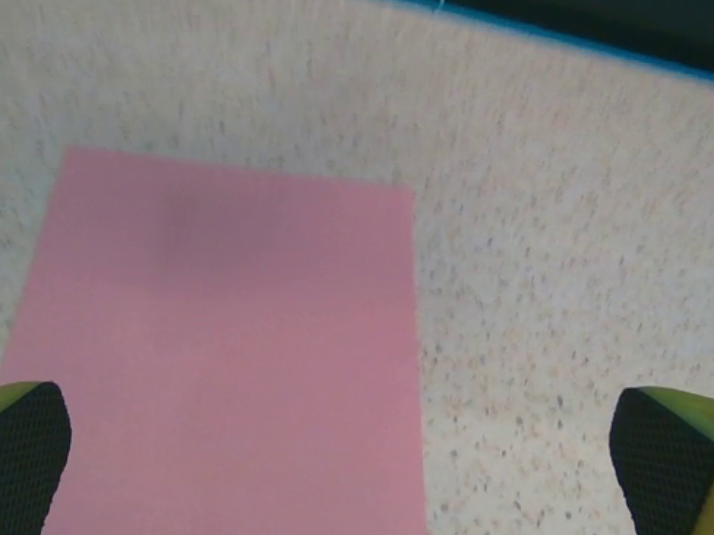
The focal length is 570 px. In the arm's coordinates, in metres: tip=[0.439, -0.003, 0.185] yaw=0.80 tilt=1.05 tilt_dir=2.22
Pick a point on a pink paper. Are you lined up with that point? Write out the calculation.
Pink paper: at (218, 315)
Going straight down, the gripper lands at: (237, 498)
Offset right in the picture ≈ -0.017 m
Offset up in the picture ≈ 0.079 m
Picture right, in the arm's axes = (cos(yaw), sin(yaw)) = (cos(0.80), sin(0.80)) = (0.697, 0.717)
Picture up, in the arm's axes = (-sin(yaw), cos(yaw)) = (-0.717, 0.697)
Move = offset right * picture right + offset up * picture up = -0.017 * (0.697, 0.717) + 0.079 * (-0.717, 0.697) = (-0.068, 0.043) m
Goal = tip + move = (0.439, -0.003) + (-0.068, 0.043) = (0.371, 0.040) m
Length of the move = sqrt((-0.068)^2 + 0.043^2) = 0.080 m
Lined up (within 0.02 m)? 0.080 >= 0.02, so no
